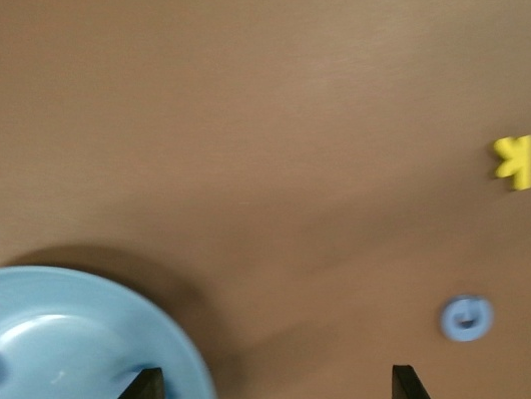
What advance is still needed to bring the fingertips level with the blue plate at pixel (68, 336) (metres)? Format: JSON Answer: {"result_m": 0.082}
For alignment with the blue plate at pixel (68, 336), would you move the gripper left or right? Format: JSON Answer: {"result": "left"}
